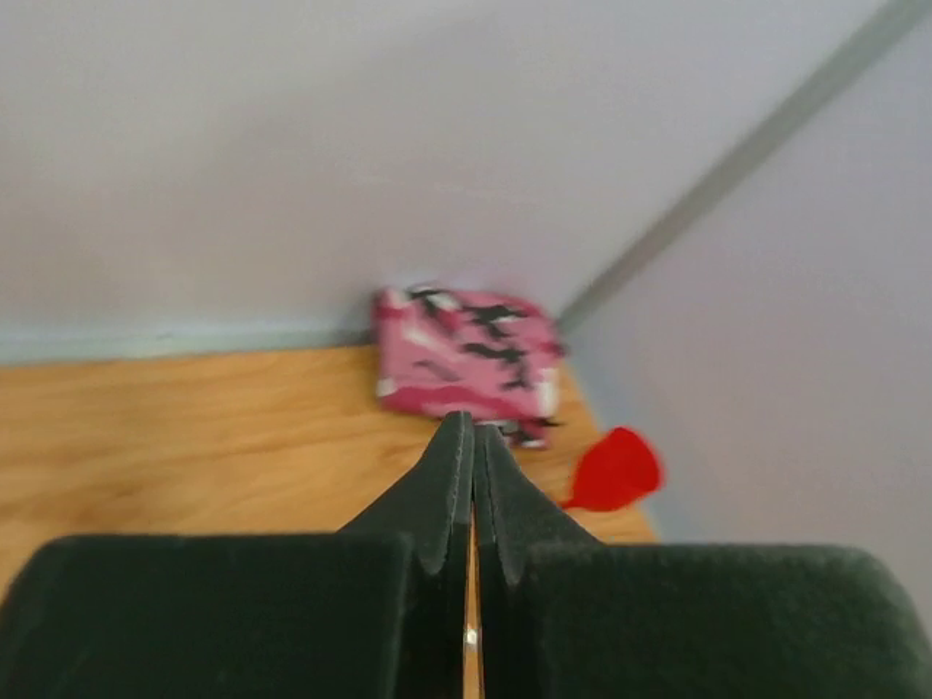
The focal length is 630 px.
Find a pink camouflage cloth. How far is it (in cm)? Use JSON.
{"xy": [469, 348], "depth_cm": 78.3}
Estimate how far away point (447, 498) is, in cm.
9.5
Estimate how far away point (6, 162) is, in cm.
42.9
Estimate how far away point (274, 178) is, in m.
0.54
